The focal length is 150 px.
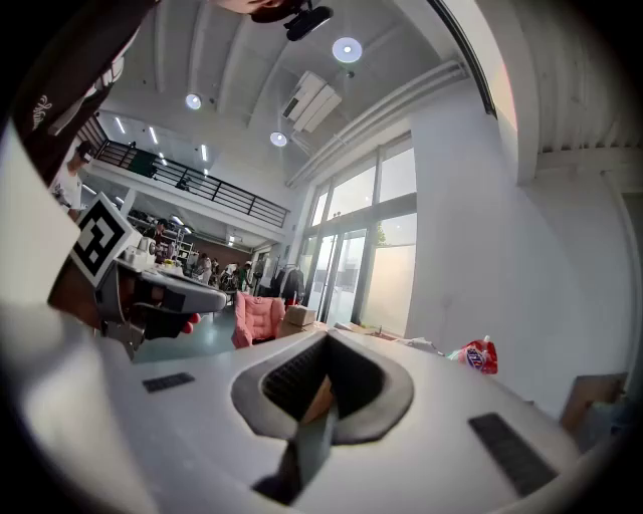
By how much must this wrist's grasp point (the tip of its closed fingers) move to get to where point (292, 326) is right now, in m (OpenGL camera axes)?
(-0.272, -0.535, -1.048)

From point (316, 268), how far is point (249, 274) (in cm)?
240.9

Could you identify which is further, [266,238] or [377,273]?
[266,238]

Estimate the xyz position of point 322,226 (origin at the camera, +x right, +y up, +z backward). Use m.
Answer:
(-0.124, 0.727, -3.773)

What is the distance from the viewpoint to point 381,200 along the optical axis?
257.3cm

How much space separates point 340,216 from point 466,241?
249.8 centimetres

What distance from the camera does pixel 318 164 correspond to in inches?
160.35

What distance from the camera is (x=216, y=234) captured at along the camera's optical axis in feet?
17.366

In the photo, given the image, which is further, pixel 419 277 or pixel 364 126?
pixel 364 126

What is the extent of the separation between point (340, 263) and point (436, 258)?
1.833 metres

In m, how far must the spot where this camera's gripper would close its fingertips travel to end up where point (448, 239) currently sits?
1.749

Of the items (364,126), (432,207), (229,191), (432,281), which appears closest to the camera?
(432,281)

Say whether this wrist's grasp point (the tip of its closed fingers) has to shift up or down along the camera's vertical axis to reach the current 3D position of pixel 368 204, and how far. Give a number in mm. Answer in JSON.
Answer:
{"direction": "up", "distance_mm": 1033}

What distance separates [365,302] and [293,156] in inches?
200.27

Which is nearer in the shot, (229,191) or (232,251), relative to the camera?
(229,191)

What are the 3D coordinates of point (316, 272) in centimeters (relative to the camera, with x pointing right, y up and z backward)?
(-22.9, -40.3, -345.5)

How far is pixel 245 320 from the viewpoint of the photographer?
1.541m

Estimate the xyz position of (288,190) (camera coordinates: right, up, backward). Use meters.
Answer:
(-1.391, 2.374, -5.188)

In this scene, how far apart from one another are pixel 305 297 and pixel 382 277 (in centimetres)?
187.4

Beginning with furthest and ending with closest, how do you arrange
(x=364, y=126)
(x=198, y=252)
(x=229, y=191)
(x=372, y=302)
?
(x=198, y=252) → (x=229, y=191) → (x=364, y=126) → (x=372, y=302)

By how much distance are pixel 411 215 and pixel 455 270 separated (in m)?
1.178

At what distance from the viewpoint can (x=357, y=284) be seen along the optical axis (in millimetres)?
2494

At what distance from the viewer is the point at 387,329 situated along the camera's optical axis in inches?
73.32

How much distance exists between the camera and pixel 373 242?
251.1 centimetres

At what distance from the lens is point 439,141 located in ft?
5.088

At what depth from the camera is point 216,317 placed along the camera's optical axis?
7.861ft

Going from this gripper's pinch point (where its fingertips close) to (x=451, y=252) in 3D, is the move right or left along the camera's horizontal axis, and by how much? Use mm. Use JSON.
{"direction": "right", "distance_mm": 1245}
